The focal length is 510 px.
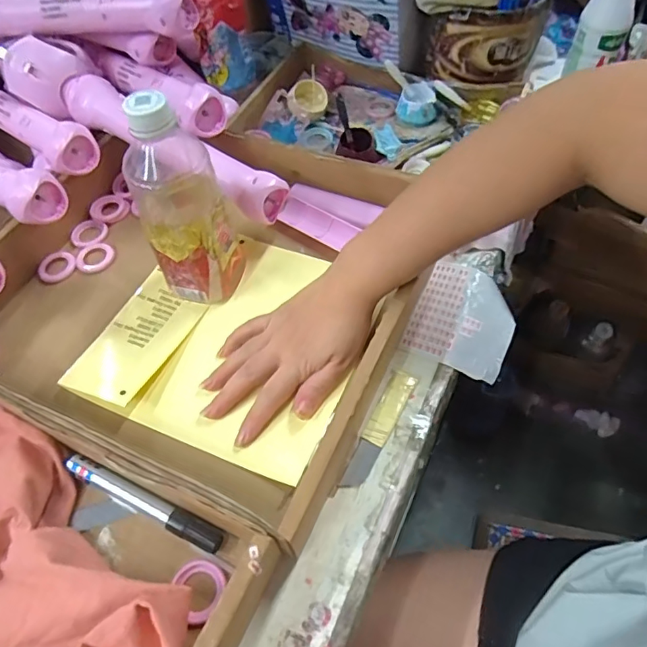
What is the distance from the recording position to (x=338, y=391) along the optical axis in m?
0.41

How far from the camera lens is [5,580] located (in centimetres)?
34.1

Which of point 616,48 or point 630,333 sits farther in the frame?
point 630,333

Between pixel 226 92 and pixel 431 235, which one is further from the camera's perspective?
pixel 226 92

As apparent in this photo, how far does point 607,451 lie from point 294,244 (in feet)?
2.92

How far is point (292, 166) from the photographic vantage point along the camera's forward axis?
0.54 m

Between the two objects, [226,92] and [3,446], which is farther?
[226,92]

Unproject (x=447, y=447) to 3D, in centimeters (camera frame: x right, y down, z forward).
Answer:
(27.0, 26.9, 111.8)

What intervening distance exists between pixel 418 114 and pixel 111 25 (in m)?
0.34

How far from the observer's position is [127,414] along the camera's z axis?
0.42 meters

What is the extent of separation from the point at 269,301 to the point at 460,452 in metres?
0.79

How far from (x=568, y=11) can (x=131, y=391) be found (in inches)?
28.39

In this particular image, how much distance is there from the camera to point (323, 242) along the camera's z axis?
50.3cm

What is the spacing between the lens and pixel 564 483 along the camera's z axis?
1.06 m

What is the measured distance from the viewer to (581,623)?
0.37 metres

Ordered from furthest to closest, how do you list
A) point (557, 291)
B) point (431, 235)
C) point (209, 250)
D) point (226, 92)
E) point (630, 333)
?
point (630, 333) > point (557, 291) > point (226, 92) > point (209, 250) > point (431, 235)

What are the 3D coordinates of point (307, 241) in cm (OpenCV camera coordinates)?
(-1.6, -8.1, 50.7)

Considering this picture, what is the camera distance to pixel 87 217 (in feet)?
1.79

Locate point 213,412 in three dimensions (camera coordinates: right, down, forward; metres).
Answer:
(-0.087, 0.070, 0.405)

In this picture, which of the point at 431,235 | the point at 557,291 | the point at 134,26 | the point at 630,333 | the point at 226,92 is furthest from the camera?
the point at 630,333

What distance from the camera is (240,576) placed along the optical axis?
0.30 meters

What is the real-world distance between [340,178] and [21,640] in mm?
452

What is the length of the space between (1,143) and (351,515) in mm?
538
